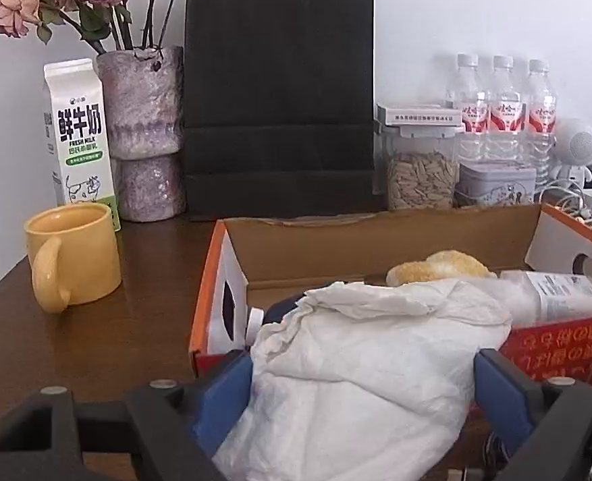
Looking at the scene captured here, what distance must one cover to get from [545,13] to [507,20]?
75 mm

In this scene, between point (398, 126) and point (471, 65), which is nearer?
point (398, 126)

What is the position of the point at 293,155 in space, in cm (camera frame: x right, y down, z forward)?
(-0.5, -11.2, 65.9)

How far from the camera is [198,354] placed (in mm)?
246

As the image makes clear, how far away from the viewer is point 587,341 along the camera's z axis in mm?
260

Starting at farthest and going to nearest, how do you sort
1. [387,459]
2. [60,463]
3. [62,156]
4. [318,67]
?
[318,67] → [62,156] → [387,459] → [60,463]

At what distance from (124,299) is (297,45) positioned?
379mm

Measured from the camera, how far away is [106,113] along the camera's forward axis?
62.4 centimetres

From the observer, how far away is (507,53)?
0.717m

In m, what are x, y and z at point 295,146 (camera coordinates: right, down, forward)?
(-0.002, -0.123, 0.655)

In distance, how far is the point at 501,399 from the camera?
116 millimetres

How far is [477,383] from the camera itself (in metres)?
0.134

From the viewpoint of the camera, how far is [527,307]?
1.001 ft

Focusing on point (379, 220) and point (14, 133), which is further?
point (14, 133)

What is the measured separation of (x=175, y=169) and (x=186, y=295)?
0.889 ft

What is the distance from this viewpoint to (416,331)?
0.150 metres

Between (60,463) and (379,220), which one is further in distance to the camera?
(379,220)

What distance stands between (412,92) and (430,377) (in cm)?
67.4

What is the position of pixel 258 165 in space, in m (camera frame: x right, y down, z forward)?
(-0.050, -0.099, 0.663)

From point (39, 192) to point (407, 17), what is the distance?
0.655 metres

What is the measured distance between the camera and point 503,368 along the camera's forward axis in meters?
0.120

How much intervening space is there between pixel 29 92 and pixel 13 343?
0.496 meters

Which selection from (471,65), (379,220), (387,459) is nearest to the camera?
(387,459)
